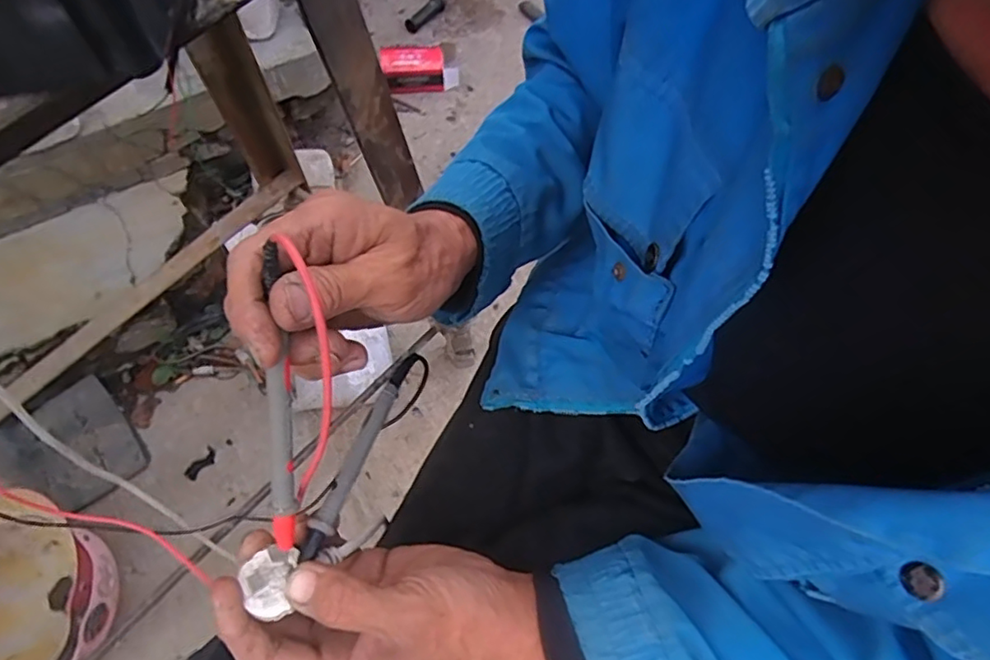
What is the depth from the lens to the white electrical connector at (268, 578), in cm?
30.0
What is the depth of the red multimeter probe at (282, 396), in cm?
26.6
